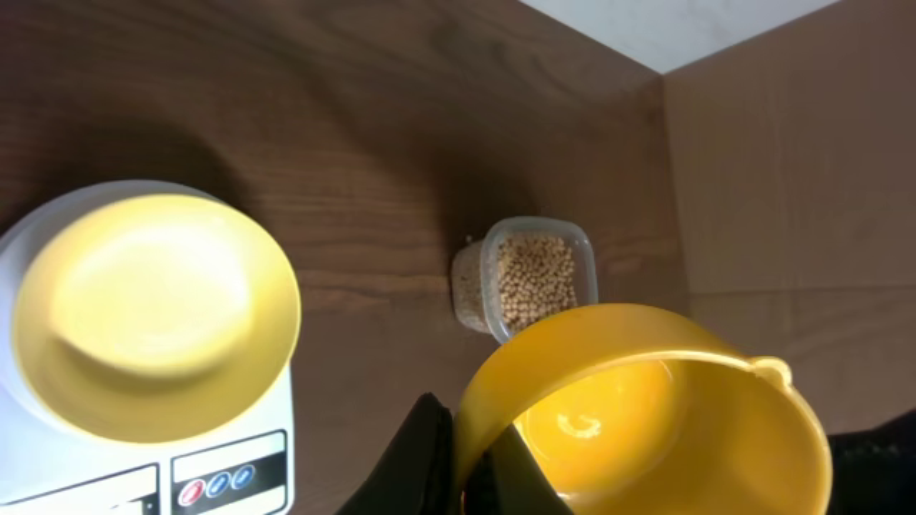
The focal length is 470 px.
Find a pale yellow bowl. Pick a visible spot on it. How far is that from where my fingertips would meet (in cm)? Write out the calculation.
Where the fingertips would meet: pixel (456, 422), depth ≈ 9.5 cm
Pale yellow bowl: pixel (158, 315), depth ≈ 25.4 cm
Ahead = object depth - fingertip depth = 25.4 - 9.5 = 15.9 cm
Right of the fingertips ≈ -16.6 cm
Down from the fingertips ≈ -0.2 cm
Straight-line distance = sqrt(ahead^2 + right^2 + down^2) = sqrt(15.9^2 + (-16.6)^2 + (-0.2)^2) = 23.0 cm
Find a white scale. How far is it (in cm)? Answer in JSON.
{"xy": [72, 472], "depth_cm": 23.5}
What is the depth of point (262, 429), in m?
0.300
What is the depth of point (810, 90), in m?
0.690
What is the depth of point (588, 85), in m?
0.669
